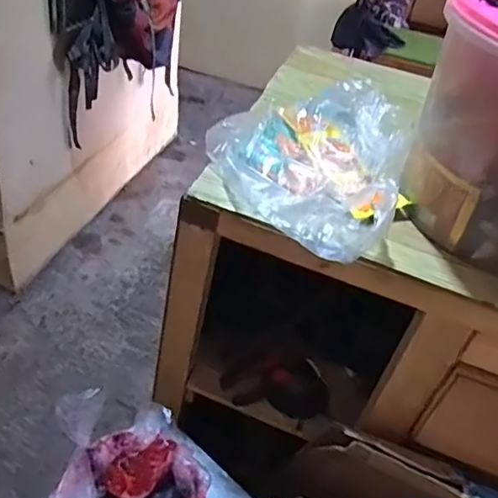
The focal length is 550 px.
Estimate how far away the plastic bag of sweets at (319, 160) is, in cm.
64.1
